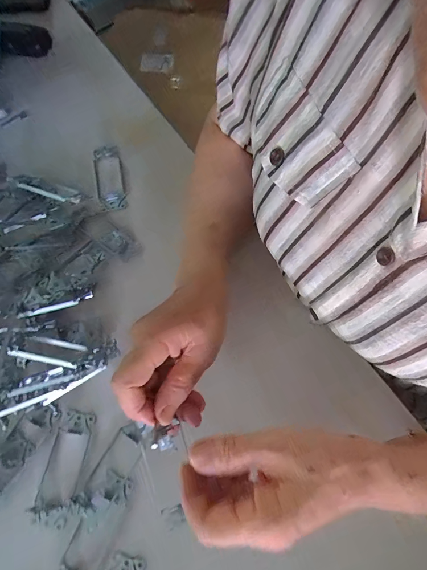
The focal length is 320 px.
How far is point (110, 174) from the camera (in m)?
0.431
